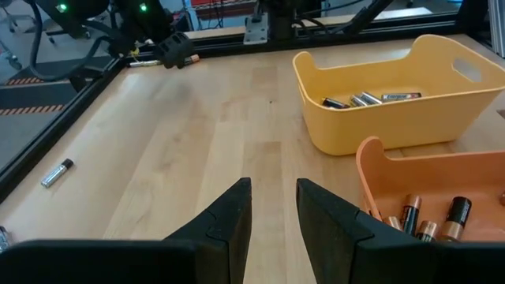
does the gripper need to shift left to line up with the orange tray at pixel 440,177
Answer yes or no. no
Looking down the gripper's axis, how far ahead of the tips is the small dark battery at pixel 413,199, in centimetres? approximately 10.7 centimetres
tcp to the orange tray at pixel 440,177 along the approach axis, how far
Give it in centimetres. approximately 11.4 centimetres
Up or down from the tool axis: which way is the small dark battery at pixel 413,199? down
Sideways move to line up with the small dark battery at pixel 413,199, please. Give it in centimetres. right by 13.6 centimetres
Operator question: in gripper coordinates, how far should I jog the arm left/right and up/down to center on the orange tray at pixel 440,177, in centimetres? right by 16.2 centimetres, down by 5.3 centimetres
